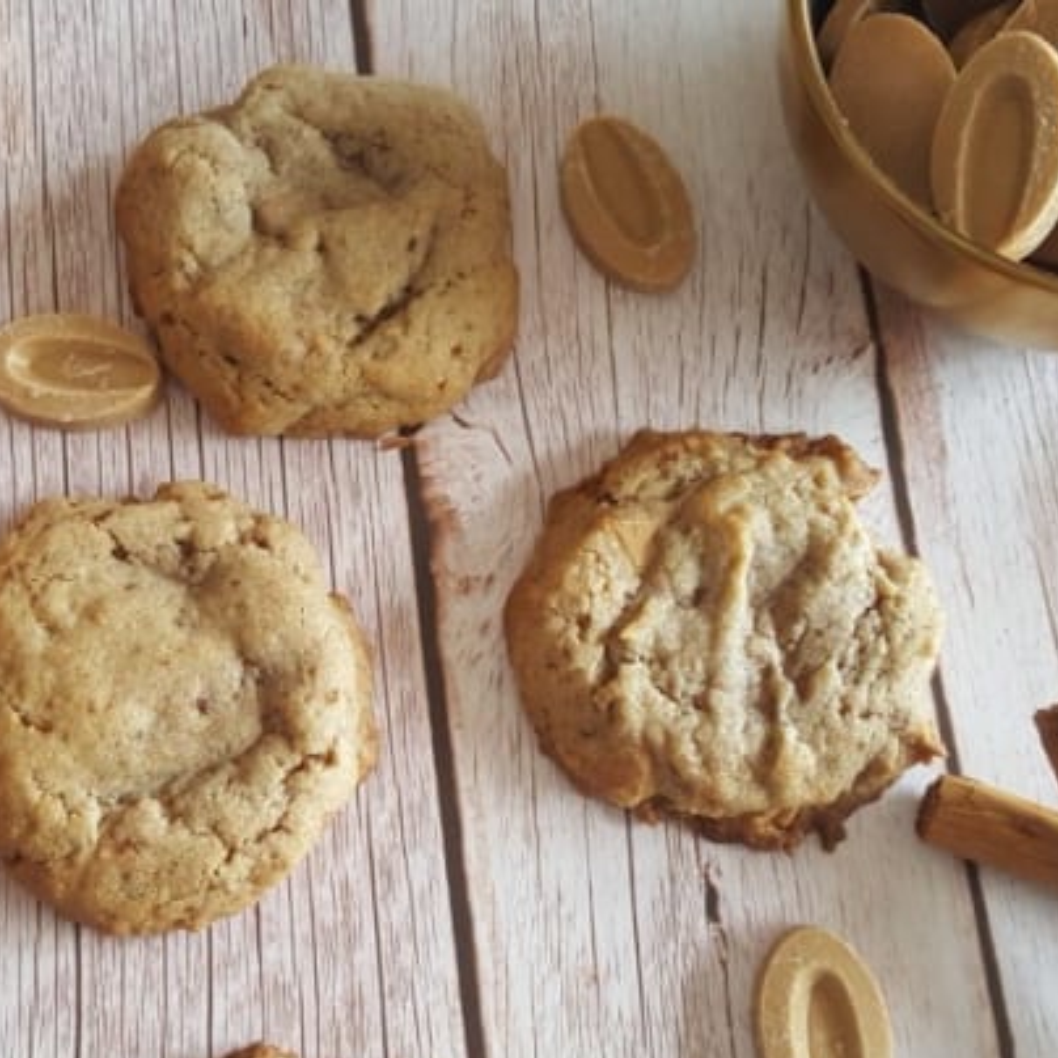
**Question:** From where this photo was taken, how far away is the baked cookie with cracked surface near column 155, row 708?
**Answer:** 0.435 m

